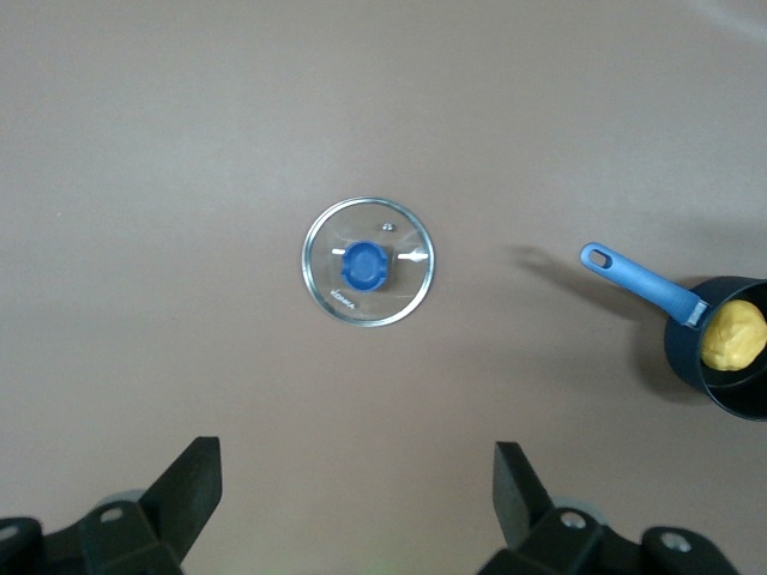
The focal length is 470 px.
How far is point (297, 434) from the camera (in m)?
0.655
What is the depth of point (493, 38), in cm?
57.4
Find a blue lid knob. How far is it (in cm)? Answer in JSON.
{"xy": [366, 260], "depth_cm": 56.2}
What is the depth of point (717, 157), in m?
0.585
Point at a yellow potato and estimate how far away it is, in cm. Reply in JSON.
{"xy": [736, 334], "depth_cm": 56.8}
